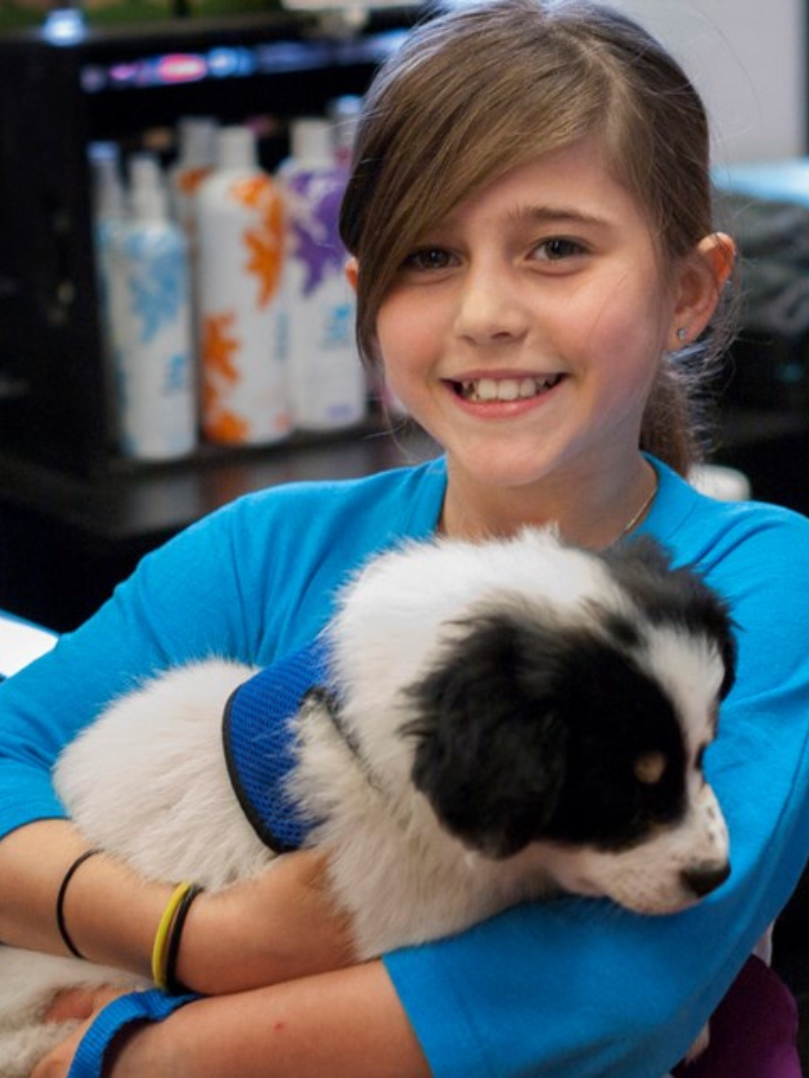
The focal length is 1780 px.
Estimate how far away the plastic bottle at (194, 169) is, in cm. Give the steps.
Edges: (206, 117), (186, 236)
Real size ≈ 16.0 cm
Size in pixels = √((206 − 186)² + (236 − 117)²) = 121 px
Distance = focal length × real size / size in pixels = 1780 × 16.0 / 121 = 235.4 cm
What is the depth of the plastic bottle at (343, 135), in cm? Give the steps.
Edges: (355, 95), (343, 167)
Real size ≈ 10.3 cm
Size in pixels = √((355 − 343)² + (167 − 95)²) = 73 px
Distance = focal length × real size / size in pixels = 1780 × 10.3 / 73 = 251.2 cm
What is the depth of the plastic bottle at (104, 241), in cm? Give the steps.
Edges: (101, 141), (115, 365)
Real size ≈ 28.9 cm
Size in pixels = √((115 − 101)² + (365 − 141)²) = 224 px
Distance = focal length × real size / size in pixels = 1780 × 28.9 / 224 = 229.7 cm
